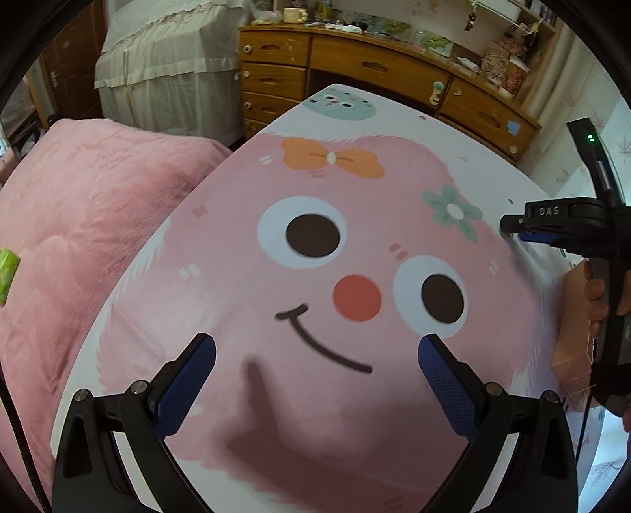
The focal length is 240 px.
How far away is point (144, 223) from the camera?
0.358m

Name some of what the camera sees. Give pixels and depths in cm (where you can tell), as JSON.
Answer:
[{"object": "peach jewelry box", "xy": [571, 338]}, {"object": "pink blanket", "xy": [78, 237]}, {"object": "wooden dresser", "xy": [355, 71], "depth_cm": 63.1}, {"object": "worktop", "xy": [355, 117], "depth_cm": 28.7}]

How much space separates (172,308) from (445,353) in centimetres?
16.5

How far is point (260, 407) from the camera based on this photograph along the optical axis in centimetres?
12.4

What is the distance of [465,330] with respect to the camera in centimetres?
15.6

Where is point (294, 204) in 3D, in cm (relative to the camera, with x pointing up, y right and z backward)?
(5.3, -1.6, -19.7)

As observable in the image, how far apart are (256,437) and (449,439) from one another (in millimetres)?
129

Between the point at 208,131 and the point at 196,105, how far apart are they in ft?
0.547

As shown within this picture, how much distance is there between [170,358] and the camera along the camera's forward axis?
13.0 centimetres

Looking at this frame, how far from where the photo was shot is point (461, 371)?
7.4 centimetres

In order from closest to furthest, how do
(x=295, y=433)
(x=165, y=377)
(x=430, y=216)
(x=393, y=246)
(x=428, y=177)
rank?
(x=165, y=377) < (x=295, y=433) < (x=393, y=246) < (x=430, y=216) < (x=428, y=177)

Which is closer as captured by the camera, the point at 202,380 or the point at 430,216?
the point at 202,380

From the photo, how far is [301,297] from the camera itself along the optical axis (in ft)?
0.523

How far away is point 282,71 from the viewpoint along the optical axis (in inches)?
28.72

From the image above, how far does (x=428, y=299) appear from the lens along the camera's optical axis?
166 mm

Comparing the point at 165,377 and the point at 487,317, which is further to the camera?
the point at 487,317

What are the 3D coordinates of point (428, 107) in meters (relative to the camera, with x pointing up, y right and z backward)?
(0.540, 0.388, -0.624)

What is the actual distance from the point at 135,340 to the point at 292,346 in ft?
0.373
